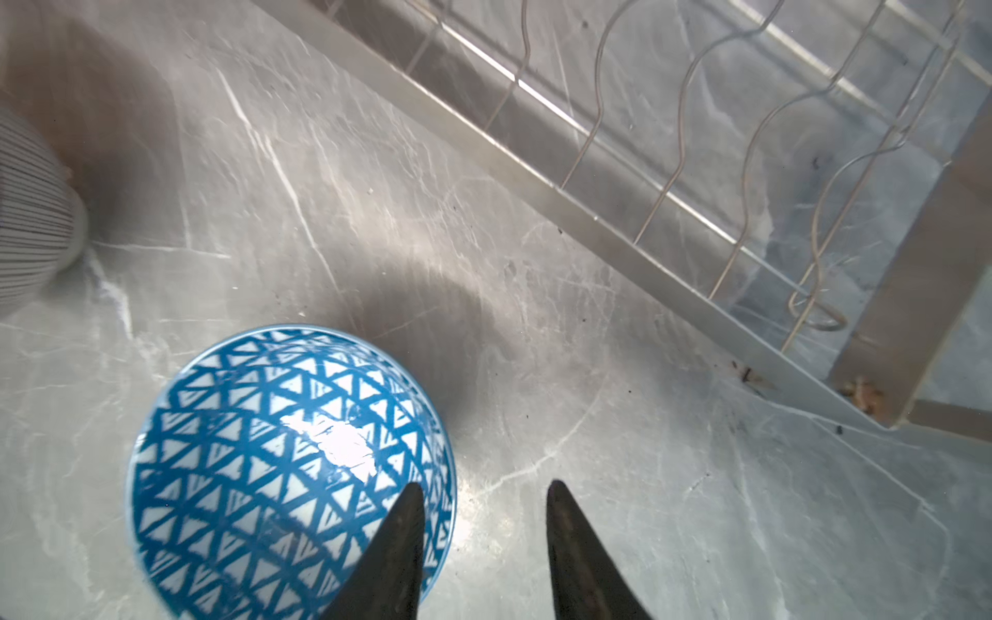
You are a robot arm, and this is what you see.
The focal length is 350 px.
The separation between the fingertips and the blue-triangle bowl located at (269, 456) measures 0.108 metres.
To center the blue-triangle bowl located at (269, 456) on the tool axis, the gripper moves 0.094 metres left and 0.034 metres down.
